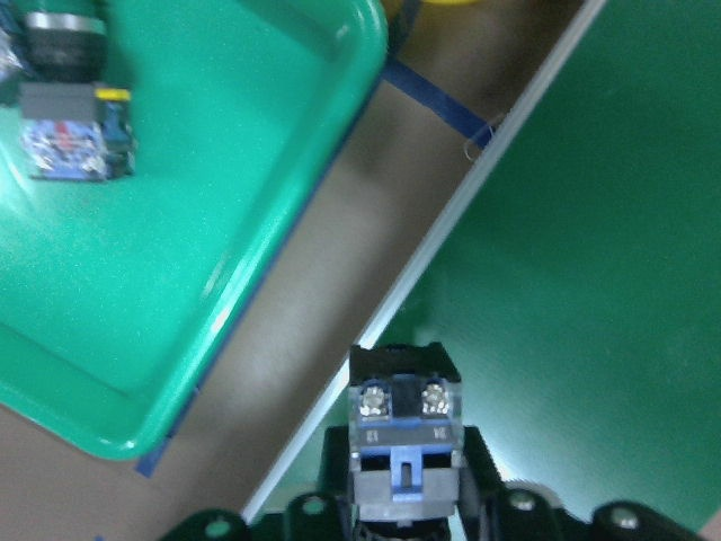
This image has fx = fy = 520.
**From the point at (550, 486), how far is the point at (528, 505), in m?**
0.111 m

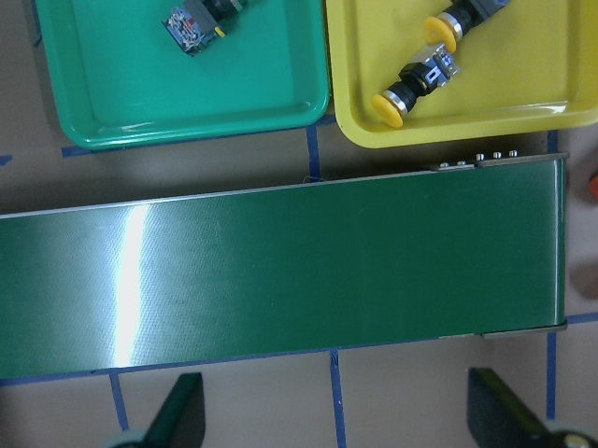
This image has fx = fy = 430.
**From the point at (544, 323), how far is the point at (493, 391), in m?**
0.316 m

